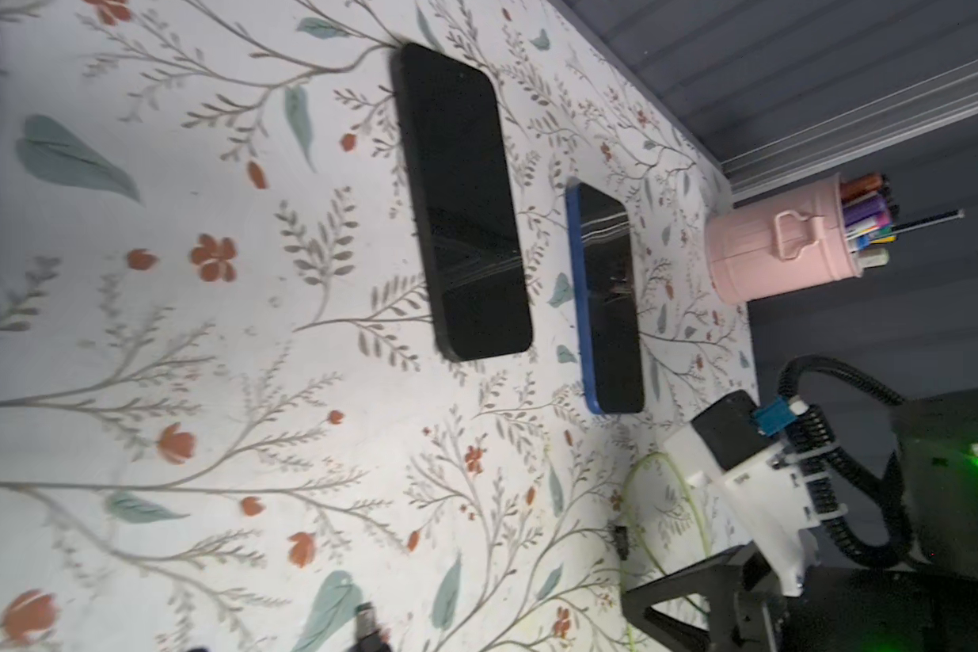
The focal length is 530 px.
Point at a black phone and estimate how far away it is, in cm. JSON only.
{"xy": [448, 101], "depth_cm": 27.4}
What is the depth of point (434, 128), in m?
0.264
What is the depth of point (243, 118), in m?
0.200
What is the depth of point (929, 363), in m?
0.543
